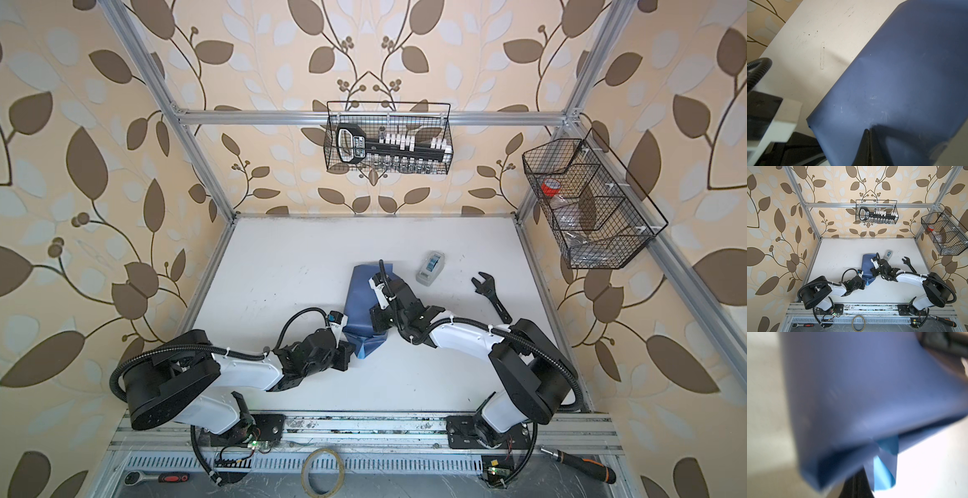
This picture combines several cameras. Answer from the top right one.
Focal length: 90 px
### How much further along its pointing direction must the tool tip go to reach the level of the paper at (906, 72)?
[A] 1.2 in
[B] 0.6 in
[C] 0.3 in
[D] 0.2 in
A

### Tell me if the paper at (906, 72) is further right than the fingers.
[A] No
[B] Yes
B

